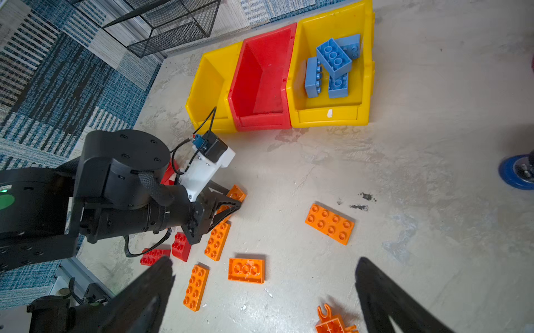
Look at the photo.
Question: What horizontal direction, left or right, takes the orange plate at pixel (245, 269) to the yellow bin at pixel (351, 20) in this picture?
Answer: right

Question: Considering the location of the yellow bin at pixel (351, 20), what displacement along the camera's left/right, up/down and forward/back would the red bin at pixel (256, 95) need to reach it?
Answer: right 16.2cm, then up 7.6cm, then back 12.2cm

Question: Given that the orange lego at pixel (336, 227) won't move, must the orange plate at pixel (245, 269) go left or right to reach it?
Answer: right

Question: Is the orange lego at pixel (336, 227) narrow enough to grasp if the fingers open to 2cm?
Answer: no

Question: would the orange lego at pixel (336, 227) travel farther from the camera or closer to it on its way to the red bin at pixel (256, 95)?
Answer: farther

